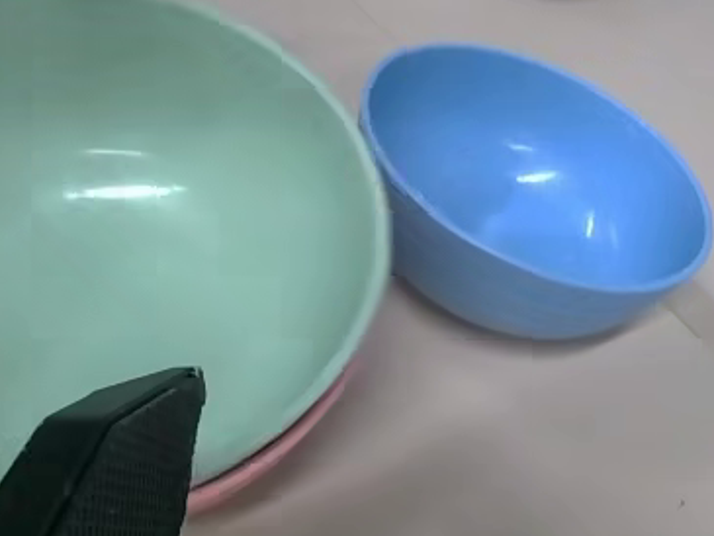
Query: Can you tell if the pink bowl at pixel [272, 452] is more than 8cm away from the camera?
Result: yes
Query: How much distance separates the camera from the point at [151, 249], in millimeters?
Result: 237mm, roughly.
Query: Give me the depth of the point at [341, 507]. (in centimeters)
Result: Looks like 20.8cm.
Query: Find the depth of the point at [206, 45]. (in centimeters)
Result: Estimated at 23.2cm.
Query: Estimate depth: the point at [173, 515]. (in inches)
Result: Maybe 3.5in.
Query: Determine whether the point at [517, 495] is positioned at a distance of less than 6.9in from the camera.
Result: no
